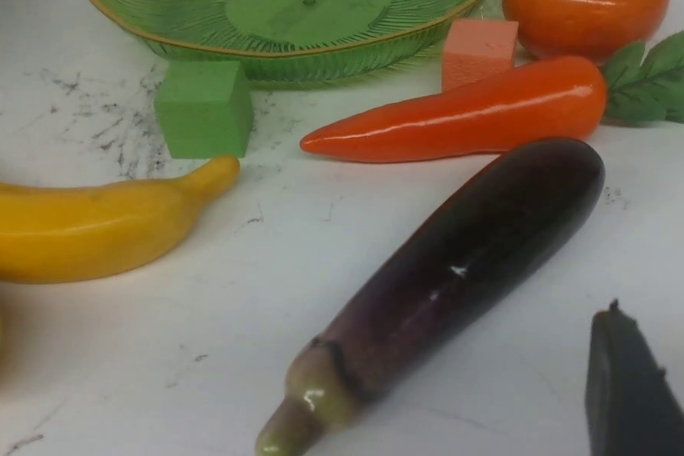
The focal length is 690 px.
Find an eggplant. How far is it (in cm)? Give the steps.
Location: (466, 258)
Edge pixels: (388, 259), (454, 337)
Size in pixels = sqrt((454 - 388)**2 + (337 - 259)**2) = 102 px
Actual size ~ 3.6 cm
Distance from the camera = focal length * actual size / size in pixels = 690 * 3.6 / 102 = 24.4 cm
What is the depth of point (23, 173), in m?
0.333
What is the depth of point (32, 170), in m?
0.335
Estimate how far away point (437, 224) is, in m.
0.255
